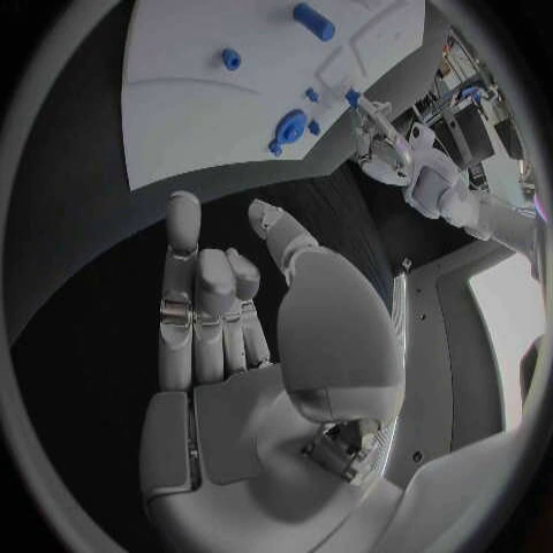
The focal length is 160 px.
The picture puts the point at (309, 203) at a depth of 4 ft.
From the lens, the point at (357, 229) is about 6 ft away.
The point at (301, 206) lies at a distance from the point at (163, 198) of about 4 ft.
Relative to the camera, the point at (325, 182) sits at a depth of 5 ft.
